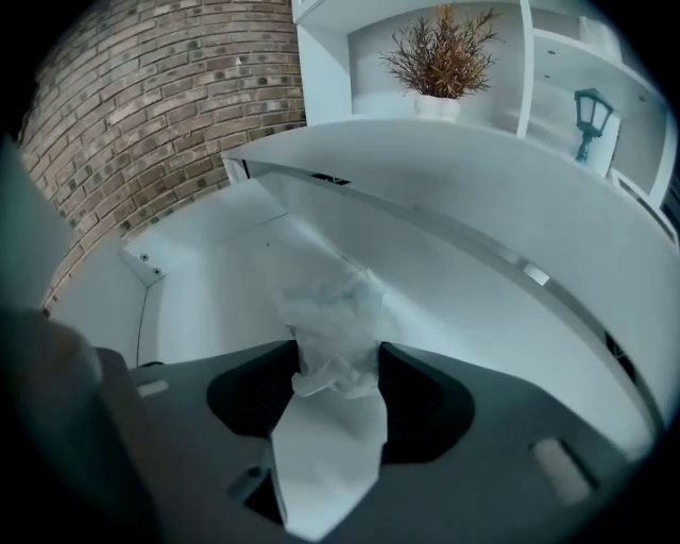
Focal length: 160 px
**Question:** How far from the surface at x=283, y=278 is the surface at x=250, y=210? [meters] Leave out the unit.
**Answer:** 0.152

**Question:** Does the surface at x=283, y=278 lie farther from the camera than the surface at x=342, y=361? Return a boolean.
**Answer:** true

**Question:** I'm checking: the surface at x=250, y=210 further than 0.45 m from the camera? Return a boolean.
**Answer:** false

**Question:** Find the depth of the surface at x=206, y=224. [meters] Leave out the unit.
**Answer:** 0.202

**Question:** Estimate the camera's range to the surface at x=276, y=336. [meters] Leave out the unit.
**Answer:** 0.127

**Question:** Hey, which is nearer the camera, the surface at x=307, y=340 or the surface at x=243, y=222?
**Answer:** surface at x=307, y=340

**Question:** Tell me how far it is between the surface at x=342, y=361 and the surface at x=276, y=336. [meters] Leave out the unit.
**Answer:** 0.068

